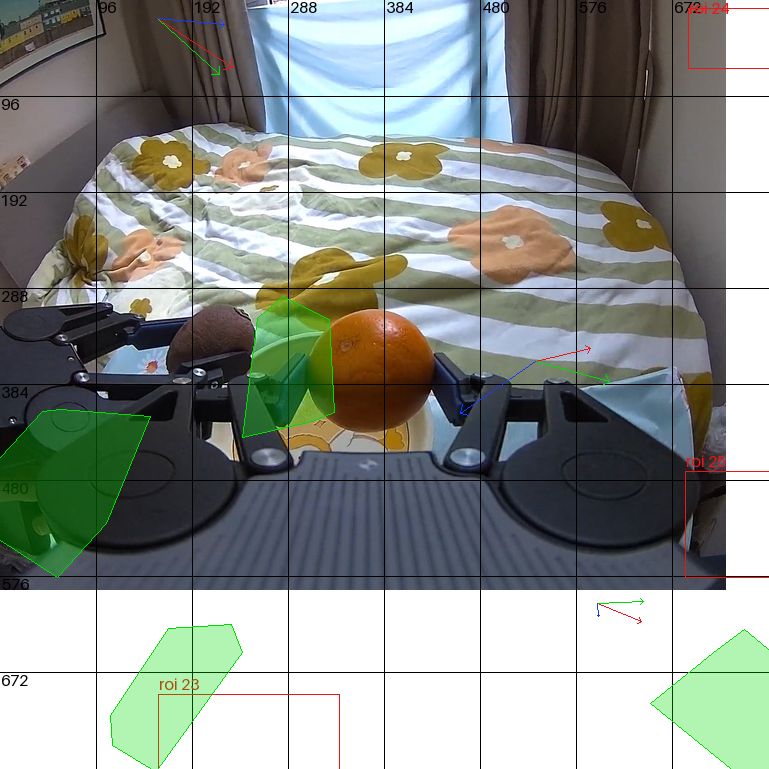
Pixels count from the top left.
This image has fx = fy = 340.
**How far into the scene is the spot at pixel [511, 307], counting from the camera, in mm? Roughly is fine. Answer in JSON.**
{"result_mm": 568}

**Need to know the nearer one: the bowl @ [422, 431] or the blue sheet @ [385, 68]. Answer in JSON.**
{"result": "bowl"}

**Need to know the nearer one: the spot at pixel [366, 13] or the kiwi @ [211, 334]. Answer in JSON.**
{"result": "kiwi @ [211, 334]"}

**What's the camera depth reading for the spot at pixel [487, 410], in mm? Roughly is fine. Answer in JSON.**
{"result_mm": 75}

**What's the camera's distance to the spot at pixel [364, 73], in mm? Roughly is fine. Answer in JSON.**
{"result_mm": 1228}

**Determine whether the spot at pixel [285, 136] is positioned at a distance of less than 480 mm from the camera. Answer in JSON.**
{"result": false}

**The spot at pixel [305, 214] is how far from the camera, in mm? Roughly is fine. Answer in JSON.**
{"result_mm": 864}

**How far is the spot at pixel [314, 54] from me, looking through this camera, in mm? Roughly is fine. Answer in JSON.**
{"result_mm": 1206}

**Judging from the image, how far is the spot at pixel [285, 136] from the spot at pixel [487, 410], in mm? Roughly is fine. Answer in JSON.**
{"result_mm": 1293}

